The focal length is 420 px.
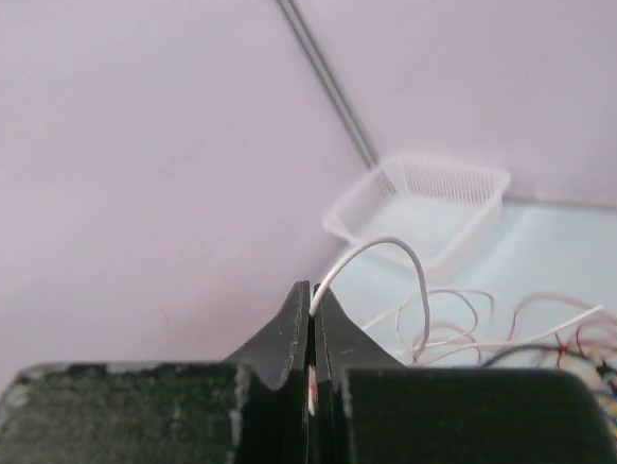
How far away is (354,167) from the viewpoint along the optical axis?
1.058m

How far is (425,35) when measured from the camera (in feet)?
2.360

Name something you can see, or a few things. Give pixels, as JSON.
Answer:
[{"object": "white wire", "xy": [388, 240]}]

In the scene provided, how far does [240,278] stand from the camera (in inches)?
35.50

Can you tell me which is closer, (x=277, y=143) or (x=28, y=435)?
(x=28, y=435)

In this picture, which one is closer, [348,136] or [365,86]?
[365,86]

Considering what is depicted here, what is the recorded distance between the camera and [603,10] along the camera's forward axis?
530mm

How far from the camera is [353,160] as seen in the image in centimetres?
105.2

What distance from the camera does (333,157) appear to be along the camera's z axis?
1.010m

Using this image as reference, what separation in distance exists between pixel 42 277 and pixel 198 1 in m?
0.550

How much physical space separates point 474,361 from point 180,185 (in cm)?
60.0

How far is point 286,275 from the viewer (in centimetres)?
97.9

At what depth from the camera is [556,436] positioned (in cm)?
2.9

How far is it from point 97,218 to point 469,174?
0.702m

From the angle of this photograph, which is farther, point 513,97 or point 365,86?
point 365,86

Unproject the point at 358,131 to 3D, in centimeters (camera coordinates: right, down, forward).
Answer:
(12.3, -24.6, 101.8)

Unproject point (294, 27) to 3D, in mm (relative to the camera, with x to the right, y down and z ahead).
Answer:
(-30, -430, 879)

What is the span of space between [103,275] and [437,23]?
714 mm
